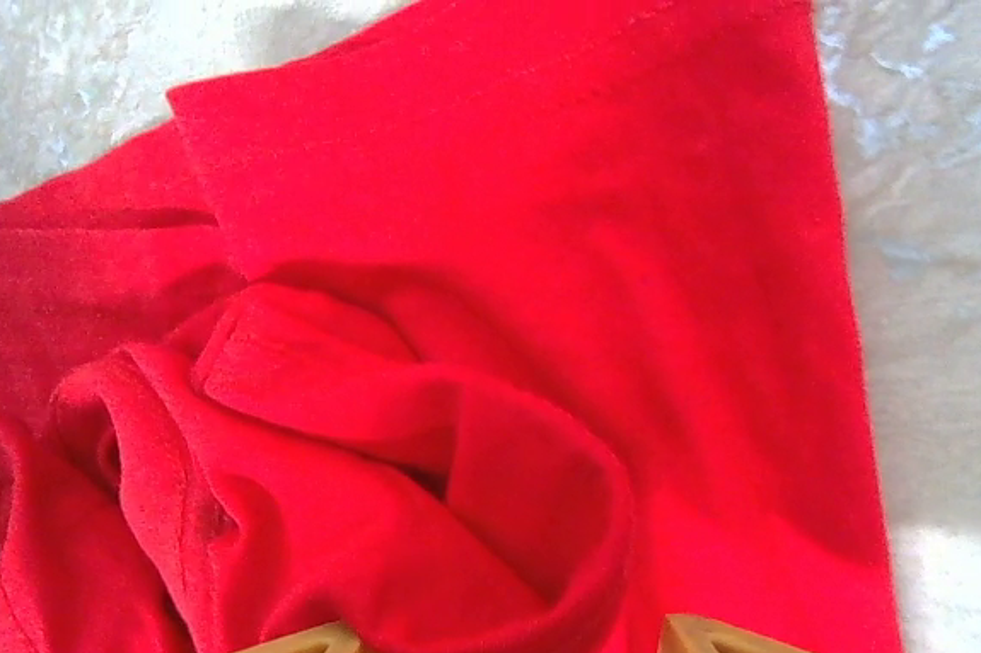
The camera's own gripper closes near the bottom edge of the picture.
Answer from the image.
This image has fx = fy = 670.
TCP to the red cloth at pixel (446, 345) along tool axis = 0.042 meters
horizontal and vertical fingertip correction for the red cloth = left: 0.014 meters / up: 0.029 meters
